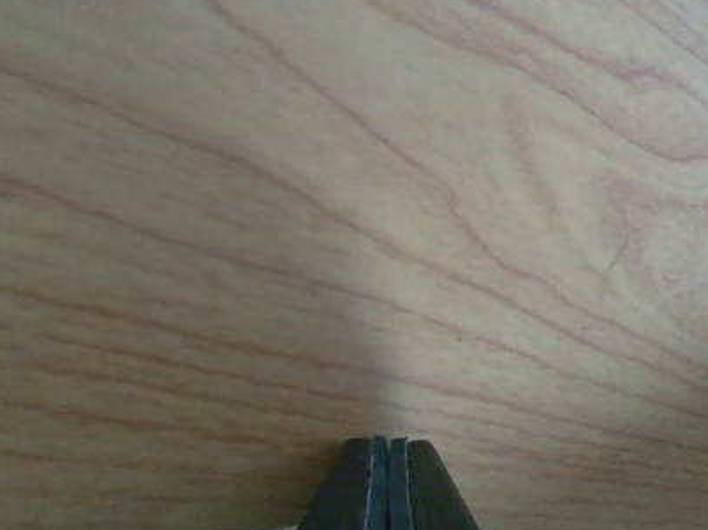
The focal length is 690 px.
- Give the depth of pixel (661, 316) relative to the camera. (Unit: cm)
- 13.2 centimeters
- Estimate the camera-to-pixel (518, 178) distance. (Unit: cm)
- 10.4 centimeters
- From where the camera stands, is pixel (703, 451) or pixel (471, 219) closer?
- Pixel (471, 219)
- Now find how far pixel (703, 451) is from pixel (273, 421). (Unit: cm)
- 11.0 centimeters
